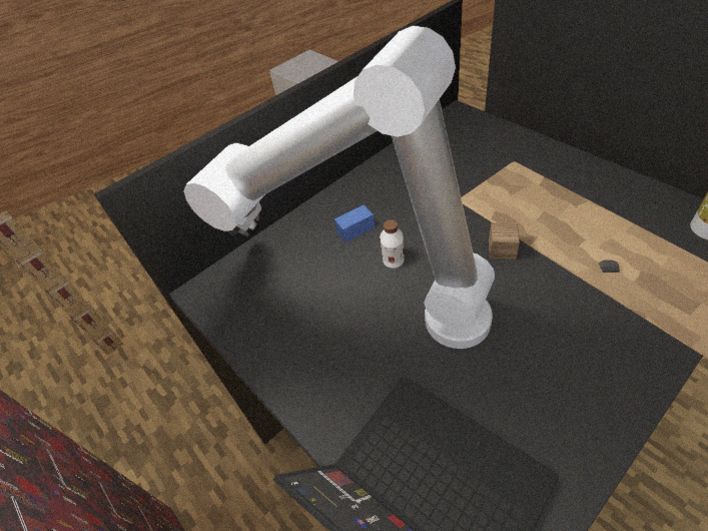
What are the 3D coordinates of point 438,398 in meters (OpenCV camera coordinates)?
(0.153, 0.241, 0.878)

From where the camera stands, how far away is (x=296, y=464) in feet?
5.781

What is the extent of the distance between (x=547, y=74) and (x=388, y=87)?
1.091 m

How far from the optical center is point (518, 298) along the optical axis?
101.1 cm

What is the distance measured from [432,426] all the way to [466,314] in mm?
205

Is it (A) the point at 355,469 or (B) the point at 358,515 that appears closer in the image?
(B) the point at 358,515

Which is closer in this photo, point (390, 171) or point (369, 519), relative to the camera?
point (369, 519)

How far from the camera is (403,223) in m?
1.195

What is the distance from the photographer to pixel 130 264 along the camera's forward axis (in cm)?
253.5

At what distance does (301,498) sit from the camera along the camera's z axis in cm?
63.8

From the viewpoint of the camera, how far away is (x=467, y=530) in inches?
28.99

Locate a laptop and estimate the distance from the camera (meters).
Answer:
[426,483], 0.786 meters

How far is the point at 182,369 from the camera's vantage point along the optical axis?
2083 millimetres

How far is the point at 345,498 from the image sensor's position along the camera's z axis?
71.4 cm

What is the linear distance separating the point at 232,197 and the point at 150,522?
107.6 centimetres

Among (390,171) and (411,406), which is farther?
(390,171)

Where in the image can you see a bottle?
[392, 244]

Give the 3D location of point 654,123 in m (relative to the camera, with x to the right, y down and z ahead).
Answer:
(0.832, -0.393, 1.306)

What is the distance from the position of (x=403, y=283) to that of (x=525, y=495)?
478 millimetres

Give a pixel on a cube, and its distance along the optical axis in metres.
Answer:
[504, 240], 1.042 metres

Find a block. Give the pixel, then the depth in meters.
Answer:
(355, 223), 1.151 meters
